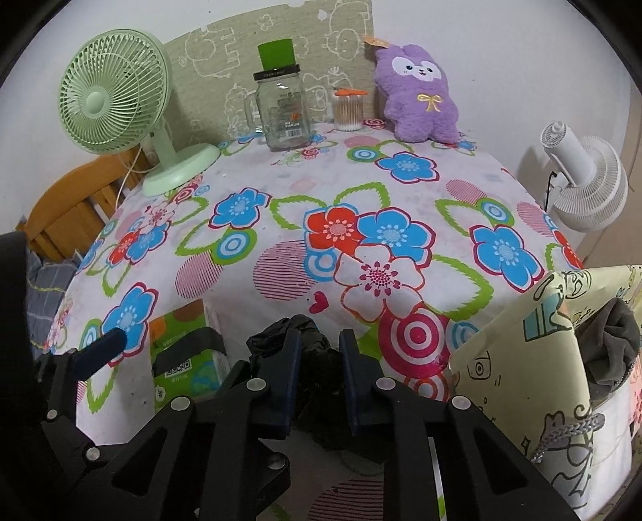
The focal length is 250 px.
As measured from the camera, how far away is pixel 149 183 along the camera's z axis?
35.6 cm

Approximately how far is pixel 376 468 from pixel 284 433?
8.2cm

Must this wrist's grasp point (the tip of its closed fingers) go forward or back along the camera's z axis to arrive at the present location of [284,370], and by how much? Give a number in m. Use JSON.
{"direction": "back", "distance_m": 0.042}

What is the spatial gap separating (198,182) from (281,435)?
387mm

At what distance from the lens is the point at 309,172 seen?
30.0 centimetres

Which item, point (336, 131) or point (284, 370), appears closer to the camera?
point (284, 370)

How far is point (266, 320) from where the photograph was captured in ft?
0.571

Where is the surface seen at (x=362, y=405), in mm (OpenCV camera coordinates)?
(14, 42, 71)

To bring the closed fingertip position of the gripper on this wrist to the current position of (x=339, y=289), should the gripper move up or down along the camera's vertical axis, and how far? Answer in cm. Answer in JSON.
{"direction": "up", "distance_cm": 2.6}

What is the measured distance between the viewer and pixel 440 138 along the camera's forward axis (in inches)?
12.99

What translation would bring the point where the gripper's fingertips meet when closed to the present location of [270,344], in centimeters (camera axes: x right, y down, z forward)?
(-2.9, 0.3, 0.7)

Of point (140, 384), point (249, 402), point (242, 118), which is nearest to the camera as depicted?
point (249, 402)

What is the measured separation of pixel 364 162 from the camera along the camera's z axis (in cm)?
30.4

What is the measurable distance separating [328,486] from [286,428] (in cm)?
8.1

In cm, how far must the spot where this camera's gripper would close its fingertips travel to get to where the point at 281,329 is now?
2.8

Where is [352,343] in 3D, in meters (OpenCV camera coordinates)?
(0.015, 0.030, 0.106)

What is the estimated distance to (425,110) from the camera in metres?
0.300

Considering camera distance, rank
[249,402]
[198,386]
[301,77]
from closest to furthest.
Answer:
[249,402]
[198,386]
[301,77]

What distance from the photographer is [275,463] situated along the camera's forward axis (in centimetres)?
6.7

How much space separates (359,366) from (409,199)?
8.13 inches

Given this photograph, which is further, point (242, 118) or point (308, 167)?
point (242, 118)

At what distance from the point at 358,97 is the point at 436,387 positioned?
0.430m

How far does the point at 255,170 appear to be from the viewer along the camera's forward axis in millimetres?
332

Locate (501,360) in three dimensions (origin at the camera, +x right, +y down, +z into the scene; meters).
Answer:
(0.069, 0.033, 0.070)

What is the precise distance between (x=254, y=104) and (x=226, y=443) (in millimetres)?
540

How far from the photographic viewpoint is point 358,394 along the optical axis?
7.5 cm

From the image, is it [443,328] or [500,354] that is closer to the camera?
[500,354]
